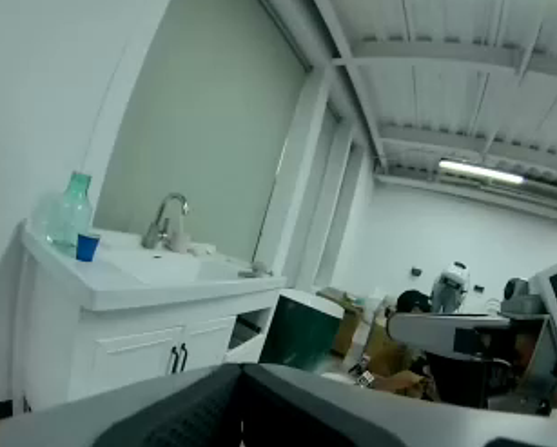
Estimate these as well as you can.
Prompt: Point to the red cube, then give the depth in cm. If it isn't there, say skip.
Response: skip

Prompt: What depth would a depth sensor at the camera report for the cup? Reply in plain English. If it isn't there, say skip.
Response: Approximately 66 centimetres.

